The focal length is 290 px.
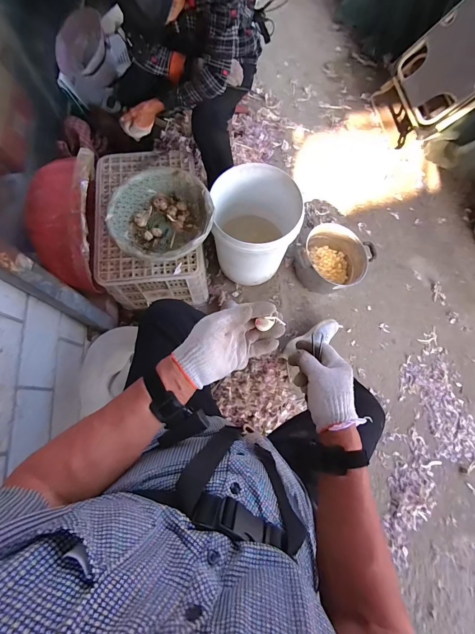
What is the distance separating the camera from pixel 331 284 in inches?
50.22

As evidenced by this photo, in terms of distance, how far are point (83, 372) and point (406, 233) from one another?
186.9 cm

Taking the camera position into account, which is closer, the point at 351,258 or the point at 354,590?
the point at 354,590

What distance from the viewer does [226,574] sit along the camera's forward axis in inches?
10.58

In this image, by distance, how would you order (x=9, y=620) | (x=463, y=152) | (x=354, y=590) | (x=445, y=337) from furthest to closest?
1. (x=463, y=152)
2. (x=445, y=337)
3. (x=354, y=590)
4. (x=9, y=620)

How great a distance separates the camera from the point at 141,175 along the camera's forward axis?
105.0 cm

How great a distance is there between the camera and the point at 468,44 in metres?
1.729

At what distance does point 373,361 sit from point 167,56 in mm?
1519

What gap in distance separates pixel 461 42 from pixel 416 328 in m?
1.781

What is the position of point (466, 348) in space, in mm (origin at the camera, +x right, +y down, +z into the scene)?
(1242, 170, 1584)

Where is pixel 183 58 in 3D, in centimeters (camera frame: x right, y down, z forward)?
(-20.7, -98.8, 112.0)

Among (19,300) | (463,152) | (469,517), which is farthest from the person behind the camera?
(463,152)

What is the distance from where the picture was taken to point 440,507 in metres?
1.256

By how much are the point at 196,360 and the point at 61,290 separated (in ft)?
1.994

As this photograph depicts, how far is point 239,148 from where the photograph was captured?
1537 millimetres

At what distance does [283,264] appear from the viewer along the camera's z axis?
142.6cm

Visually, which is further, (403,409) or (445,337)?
(445,337)

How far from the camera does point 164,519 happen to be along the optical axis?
298 mm

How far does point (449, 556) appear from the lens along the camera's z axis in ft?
4.008

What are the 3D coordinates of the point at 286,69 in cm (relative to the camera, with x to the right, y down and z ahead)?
(34.2, -174.3, 206.1)

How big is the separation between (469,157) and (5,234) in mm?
2707

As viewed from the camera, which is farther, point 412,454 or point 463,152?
point 463,152

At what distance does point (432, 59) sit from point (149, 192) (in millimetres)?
2195
